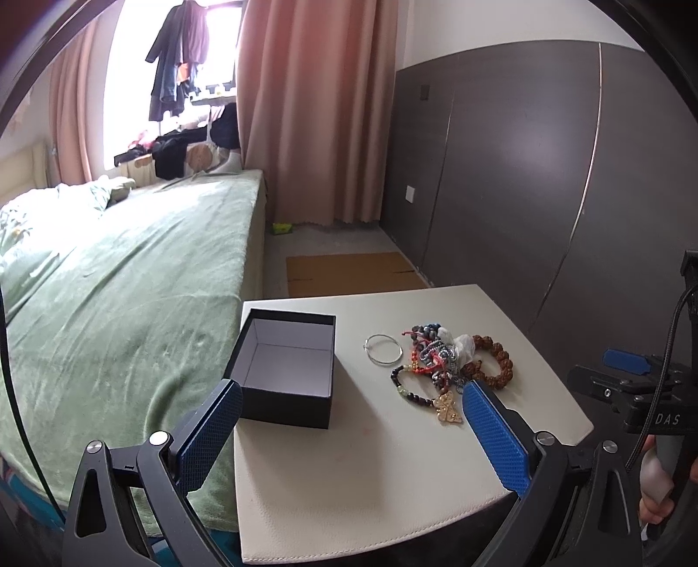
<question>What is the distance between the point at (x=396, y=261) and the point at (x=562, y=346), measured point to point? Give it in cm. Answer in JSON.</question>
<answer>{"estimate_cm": 104.2}</answer>
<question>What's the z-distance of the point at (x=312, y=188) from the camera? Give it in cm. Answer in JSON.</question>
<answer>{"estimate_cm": 158.3}</answer>
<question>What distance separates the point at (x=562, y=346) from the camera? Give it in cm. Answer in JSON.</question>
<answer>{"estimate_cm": 58.8}</answer>
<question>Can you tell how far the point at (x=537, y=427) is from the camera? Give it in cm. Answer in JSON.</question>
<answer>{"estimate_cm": 24.9}</answer>
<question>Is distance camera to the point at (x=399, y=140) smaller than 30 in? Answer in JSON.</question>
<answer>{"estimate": false}</answer>
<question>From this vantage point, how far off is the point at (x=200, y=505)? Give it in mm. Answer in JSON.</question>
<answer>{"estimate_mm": 160}</answer>
